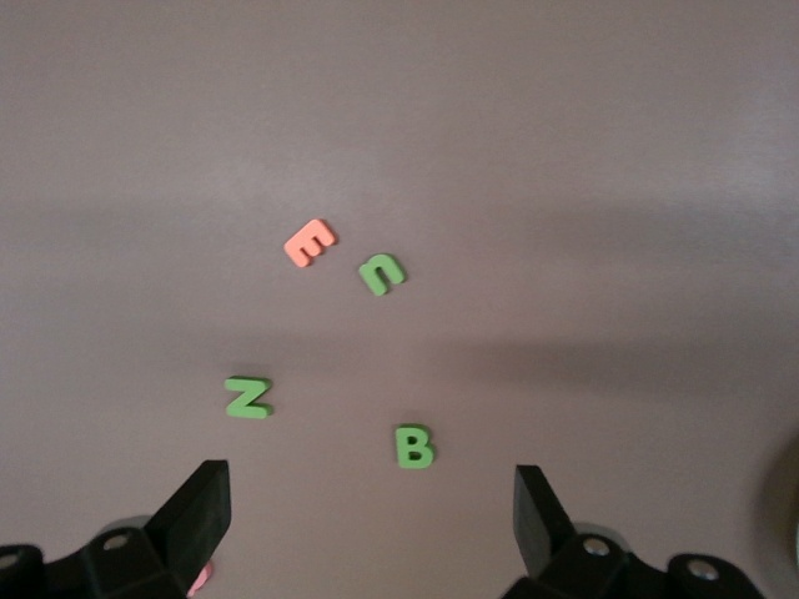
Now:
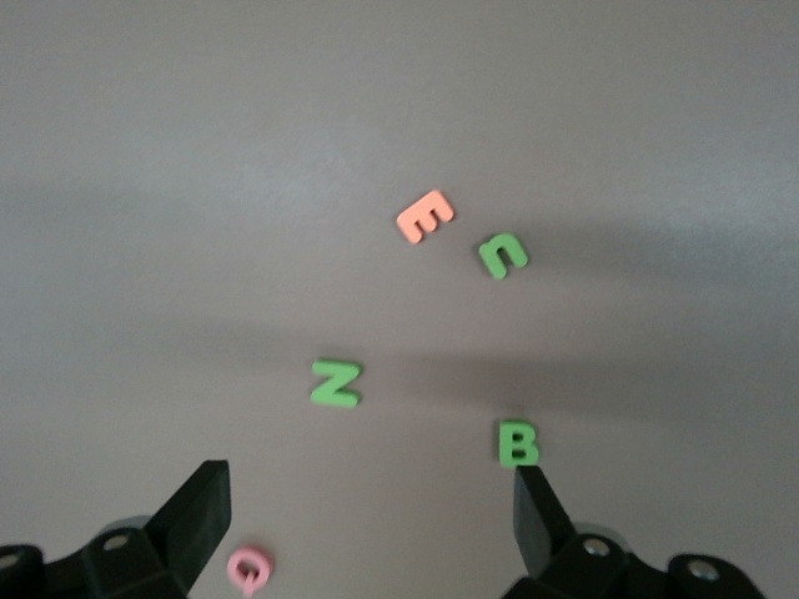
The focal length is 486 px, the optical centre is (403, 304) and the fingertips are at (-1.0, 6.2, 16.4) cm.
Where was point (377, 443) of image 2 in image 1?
[290, 451]
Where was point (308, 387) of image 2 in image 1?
[225, 402]
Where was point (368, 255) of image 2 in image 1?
[265, 280]
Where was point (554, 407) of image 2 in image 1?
[445, 410]
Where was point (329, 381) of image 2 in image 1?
[242, 396]
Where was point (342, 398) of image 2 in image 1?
[254, 411]
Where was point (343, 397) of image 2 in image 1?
[255, 410]
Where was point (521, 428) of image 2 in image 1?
[414, 432]
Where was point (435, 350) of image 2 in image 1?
[331, 363]
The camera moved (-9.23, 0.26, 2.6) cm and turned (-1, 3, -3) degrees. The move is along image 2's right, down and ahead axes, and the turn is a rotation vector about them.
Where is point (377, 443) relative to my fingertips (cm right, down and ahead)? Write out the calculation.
Same point in image 1: (290, 451)
Lens distortion: small
With the camera's turn undone = (290, 451) rotated by (1, -3, 3) degrees = (256, 437)
Parallax in x = 256 - 377 = -121 px
Pixels from centre = 256 - 403 = -147 px
Depth = (focal length · move right - pixels from centre · move ahead) / parallax = (486 · (-9.23) - (-147) · 2.6) / (-121) = (-4485.78 - (-382.2)) / (-121) = -4103.58 / (-121) = 33.9 cm
Right of the camera = (x - centre x) · depth / focal length = (377 - 403) · 33.9 / 486 = -1.8 cm
Down from the camera = (y - centre y) · depth / focal length = (443 - 304) · 33.9 / 486 = 9.7 cm
From the fingertips = (right, down, depth) - fingertips = (-1.8, 9.7, 33.9) - (-1.0, 6.2, 16.4) = (-0.8, 3.5, 17.5) cm
Is that point where the fingertips would close? no
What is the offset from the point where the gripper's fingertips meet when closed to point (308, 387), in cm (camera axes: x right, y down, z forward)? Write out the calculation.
Same point in image 1: (225, 402)
Lens distortion: small
With the camera's turn undone = (225, 402) rotated by (1, -3, 3) degrees = (191, 385)
Parallax in x = 191 - 308 = -117 px
Pixels from centre = 191 - 403 = -212 px
Depth = (focal length · move right - pixels from centre · move ahead) / parallax = (486 · (-9.23) - (-212) · 2.6) / (-117) = (-4485.78 - (-551.2)) / (-117) = -3934.58 / (-117) = 33.6 cm
Right of the camera = (x - centre x) · depth / focal length = (308 - 403) · 33.6 / 486 = -6.6 cm
Down from the camera = (y - centre y) · depth / focal length = (387 - 304) · 33.6 / 486 = 5.7 cm
From the fingertips = (right, down, depth) - fingertips = (-6.6, 5.7, 33.6) - (-1.0, 6.2, 16.4) = (-5.6, -0.5, 17.2) cm
Is that point where the fingertips would close? no
